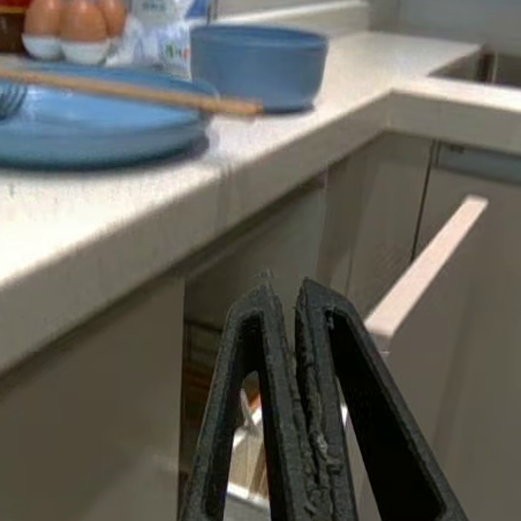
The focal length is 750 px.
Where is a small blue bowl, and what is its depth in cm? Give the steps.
Pixel: (258, 62)
Endpoints: (192, 64), (323, 73)
Span in pixels = sqrt((323 - 192)^2 + (73 - 64)^2) = 131 px
Real span ≈ 10.4 cm
Depth = focal length * real span / span in pixels = 750 * 10.4 / 131 = 59.5 cm
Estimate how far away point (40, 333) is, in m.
0.336
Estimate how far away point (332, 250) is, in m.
0.789
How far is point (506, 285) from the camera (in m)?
0.766
